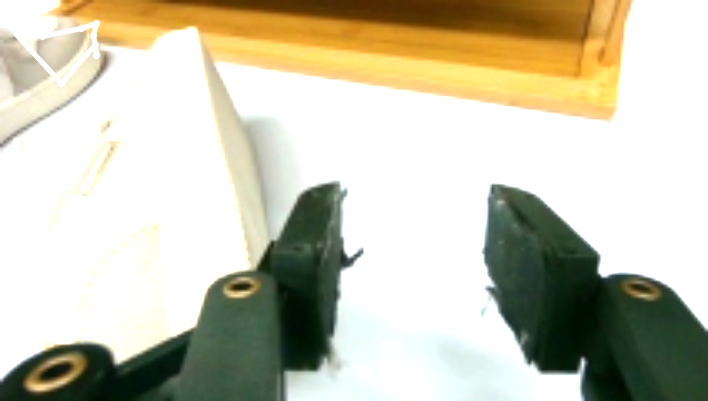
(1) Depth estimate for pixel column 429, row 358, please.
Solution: Somewhere near 14.8 centimeters.
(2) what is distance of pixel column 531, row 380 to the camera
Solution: 13.7 centimeters.
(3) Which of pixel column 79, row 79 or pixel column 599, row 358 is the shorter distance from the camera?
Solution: Pixel column 599, row 358.
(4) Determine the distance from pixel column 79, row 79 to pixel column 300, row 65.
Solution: approx 15.9 centimeters
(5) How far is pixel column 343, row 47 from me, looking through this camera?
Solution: It's about 28.1 centimeters away.
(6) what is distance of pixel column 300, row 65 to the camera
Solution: Somewhere near 27.1 centimeters.
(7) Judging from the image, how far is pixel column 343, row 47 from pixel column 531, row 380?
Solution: Approximately 22.5 centimeters.
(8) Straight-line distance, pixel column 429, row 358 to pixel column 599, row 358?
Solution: approx 8.8 centimeters
